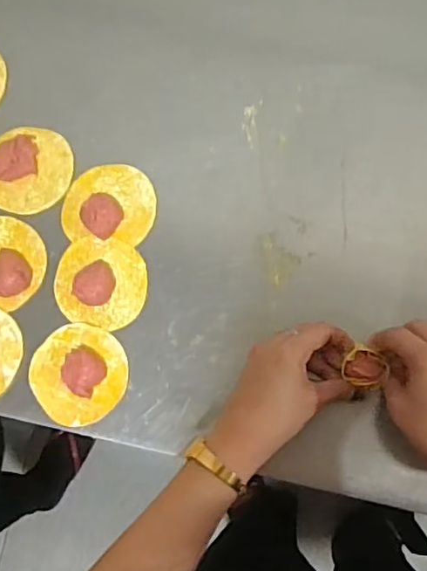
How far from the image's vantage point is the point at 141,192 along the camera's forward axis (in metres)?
0.541

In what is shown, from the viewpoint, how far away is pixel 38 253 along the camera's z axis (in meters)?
0.544

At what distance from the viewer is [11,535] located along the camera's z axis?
1.262m

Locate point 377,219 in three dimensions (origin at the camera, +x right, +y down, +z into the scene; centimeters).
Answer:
(14.7, -5.8, 50.9)

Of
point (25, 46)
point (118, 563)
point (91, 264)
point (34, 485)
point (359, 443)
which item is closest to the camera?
point (118, 563)

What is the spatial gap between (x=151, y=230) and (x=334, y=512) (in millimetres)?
985

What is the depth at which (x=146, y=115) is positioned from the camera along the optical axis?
1.850ft

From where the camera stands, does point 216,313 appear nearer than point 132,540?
No

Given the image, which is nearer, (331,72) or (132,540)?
(132,540)

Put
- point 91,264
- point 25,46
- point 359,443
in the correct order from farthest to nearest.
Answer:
point 25,46
point 91,264
point 359,443

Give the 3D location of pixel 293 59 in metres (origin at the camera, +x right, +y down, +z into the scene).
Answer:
(0.077, -0.211, 0.561)

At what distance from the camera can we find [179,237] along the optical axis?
52.9 centimetres

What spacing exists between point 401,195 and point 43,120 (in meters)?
0.336

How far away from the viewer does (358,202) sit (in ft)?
1.691

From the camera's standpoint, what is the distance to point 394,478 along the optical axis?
0.461 meters

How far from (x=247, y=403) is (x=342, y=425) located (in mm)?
103

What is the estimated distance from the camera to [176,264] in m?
0.525

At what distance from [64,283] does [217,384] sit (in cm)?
16.4

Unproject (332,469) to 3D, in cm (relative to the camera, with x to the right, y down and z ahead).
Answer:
(10.0, 15.5, 47.0)

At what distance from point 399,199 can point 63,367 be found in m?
0.329

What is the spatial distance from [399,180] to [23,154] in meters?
0.339

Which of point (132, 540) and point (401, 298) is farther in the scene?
point (401, 298)

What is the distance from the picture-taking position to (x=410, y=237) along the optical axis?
49.9 centimetres
